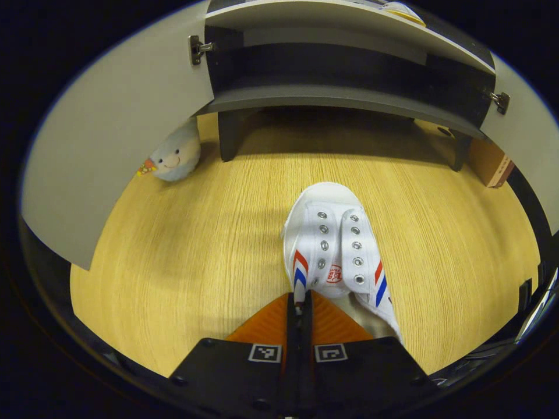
Checking: how far is the surface at (x=389, y=189) from my camera right now, in metres? Round it.
The surface at (x=389, y=189) appears at a camera distance of 0.27 m.
Distance of the surface at (x=286, y=79) from the lens, in metres? Round it.
The surface at (x=286, y=79) is at a depth of 0.27 m.
How far from the camera would you say the surface at (x=312, y=347) is, in metres? Round it.
The camera is separated from the surface at (x=312, y=347) by 0.06 m.
the surface at (x=388, y=262) further from lens than the surface at (x=159, y=241)
(yes/no)
No.
Which is nearer to the camera, would you say: the surface at (x=452, y=234) or the surface at (x=422, y=181)?
Looking at the surface at (x=452, y=234) and the surface at (x=422, y=181), what sits nearer the lens is the surface at (x=452, y=234).
Please give distance of the surface at (x=422, y=181) from the surface at (x=312, y=347). Report lengths in metres. Round it.
The surface at (x=312, y=347) lies at a distance from the surface at (x=422, y=181) of about 0.37 m.
